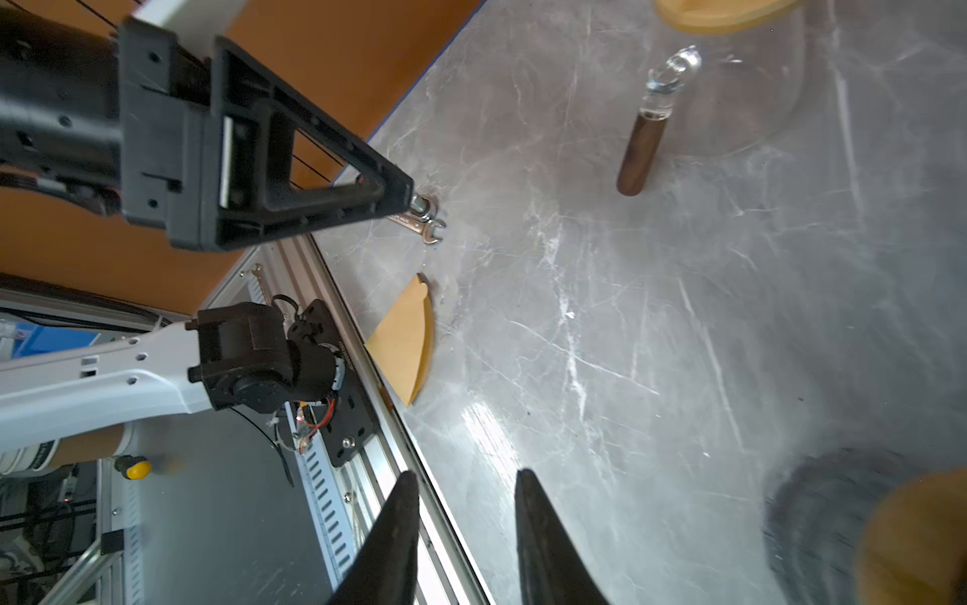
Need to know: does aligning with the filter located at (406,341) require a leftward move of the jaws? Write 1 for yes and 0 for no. 1
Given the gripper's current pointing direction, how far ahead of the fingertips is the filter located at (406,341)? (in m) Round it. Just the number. 0.25
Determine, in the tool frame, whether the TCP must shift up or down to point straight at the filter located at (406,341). down
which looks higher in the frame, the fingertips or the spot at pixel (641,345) the spot at pixel (641,345)
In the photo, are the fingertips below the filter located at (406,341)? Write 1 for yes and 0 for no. 1
